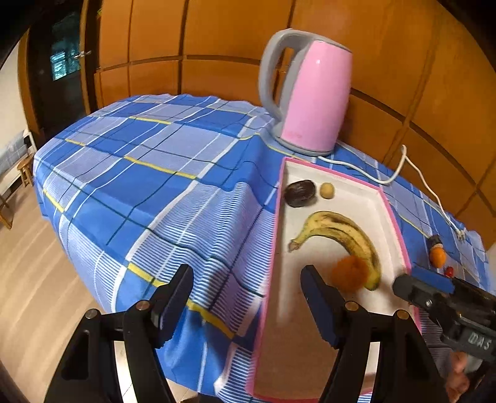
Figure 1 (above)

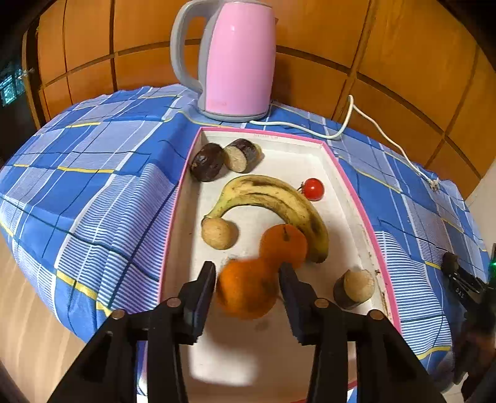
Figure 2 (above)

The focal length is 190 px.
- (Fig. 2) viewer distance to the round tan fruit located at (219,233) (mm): 150
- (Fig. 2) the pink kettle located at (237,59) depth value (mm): 227
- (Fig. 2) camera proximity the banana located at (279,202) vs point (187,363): point (187,363)
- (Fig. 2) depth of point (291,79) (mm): 385
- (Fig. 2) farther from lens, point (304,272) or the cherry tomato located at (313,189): cherry tomato located at (313,189)
